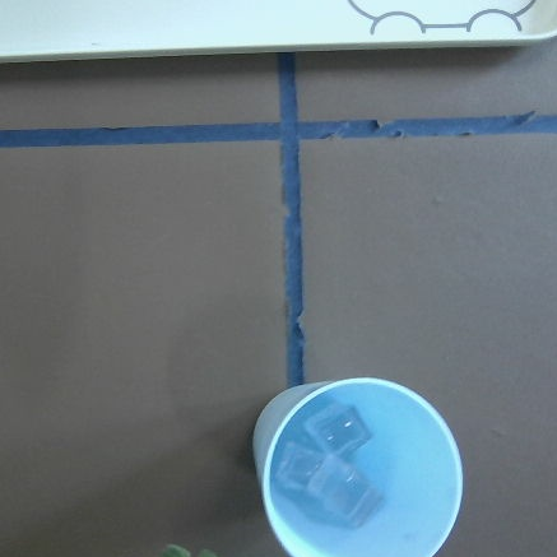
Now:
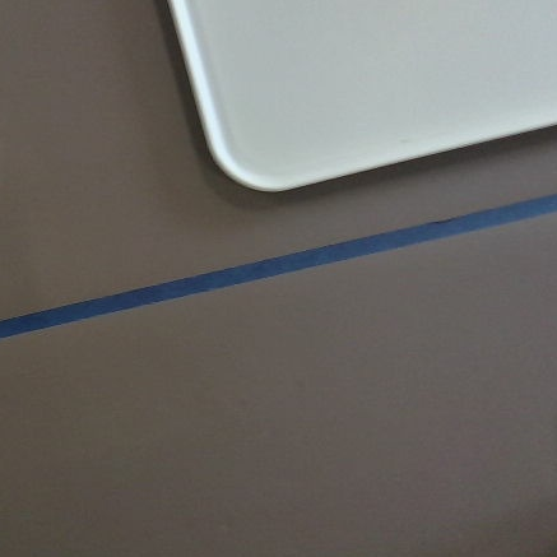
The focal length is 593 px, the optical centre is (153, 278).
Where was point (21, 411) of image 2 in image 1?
out of view
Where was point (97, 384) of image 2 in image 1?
out of view
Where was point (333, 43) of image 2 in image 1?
out of view
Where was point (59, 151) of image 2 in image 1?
out of view
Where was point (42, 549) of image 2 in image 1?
out of view
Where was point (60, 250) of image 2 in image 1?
out of view
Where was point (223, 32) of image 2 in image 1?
out of view
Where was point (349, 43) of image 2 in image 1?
out of view
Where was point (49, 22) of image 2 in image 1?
out of view
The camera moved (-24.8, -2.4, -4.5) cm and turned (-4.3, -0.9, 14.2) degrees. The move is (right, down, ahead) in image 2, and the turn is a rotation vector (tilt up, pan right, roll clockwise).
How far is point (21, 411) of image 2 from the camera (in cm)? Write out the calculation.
In image 1: out of view, so can't triangulate
Depth by eye ≈ 33.5 cm
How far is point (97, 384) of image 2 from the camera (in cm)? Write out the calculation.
In image 1: out of view, so can't triangulate
Depth by eye ≈ 33.4 cm
